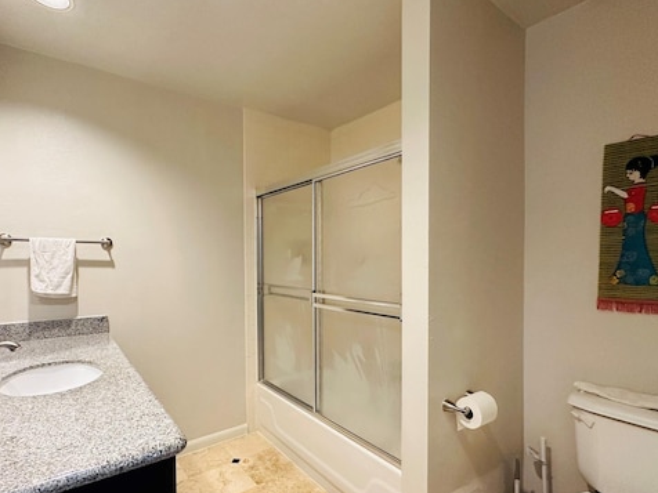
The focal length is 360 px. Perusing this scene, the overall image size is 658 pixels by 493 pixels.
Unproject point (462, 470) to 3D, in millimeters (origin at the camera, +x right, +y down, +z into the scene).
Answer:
(528, 899, 1389)

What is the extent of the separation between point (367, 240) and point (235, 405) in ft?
4.98

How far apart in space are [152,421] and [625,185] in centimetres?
186

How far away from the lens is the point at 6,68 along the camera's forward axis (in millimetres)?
1723

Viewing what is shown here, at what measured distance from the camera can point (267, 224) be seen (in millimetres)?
2574

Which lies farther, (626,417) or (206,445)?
(206,445)

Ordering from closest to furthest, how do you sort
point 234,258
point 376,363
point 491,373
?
point 491,373 < point 376,363 < point 234,258

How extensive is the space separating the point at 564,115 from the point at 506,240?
600 mm

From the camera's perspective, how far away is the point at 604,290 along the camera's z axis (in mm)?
1512

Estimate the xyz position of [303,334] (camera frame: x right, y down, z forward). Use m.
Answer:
(-0.18, 0.61, 2.38)

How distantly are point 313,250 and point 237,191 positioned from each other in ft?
2.38

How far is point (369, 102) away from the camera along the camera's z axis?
2506mm

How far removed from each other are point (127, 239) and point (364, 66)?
1671 mm

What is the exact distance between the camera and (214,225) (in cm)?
238

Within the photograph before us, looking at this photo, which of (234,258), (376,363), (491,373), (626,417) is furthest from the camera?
(234,258)

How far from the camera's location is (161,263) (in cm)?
216

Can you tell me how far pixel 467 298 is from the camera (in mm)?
1432

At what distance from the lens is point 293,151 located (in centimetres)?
281

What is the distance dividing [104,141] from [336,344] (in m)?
1.80

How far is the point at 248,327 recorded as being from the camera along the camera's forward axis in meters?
2.52

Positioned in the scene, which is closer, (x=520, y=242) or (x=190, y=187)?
(x=520, y=242)

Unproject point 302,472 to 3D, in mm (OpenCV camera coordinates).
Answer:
(-167, 1369, 2036)

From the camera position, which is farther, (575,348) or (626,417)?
(575,348)
